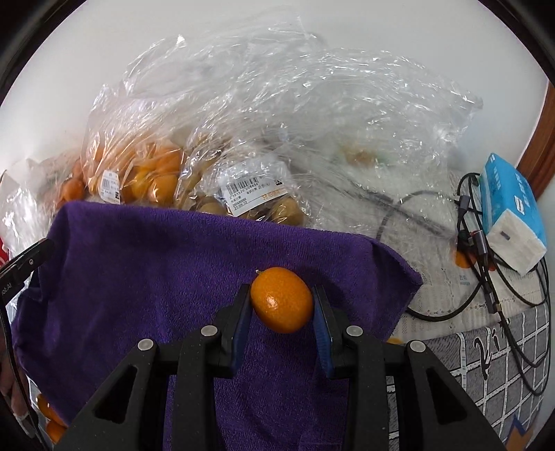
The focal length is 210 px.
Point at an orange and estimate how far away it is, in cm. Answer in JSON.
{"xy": [280, 296], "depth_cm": 9.9}
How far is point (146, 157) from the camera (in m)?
0.185
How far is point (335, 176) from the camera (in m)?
0.166
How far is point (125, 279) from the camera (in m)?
0.143
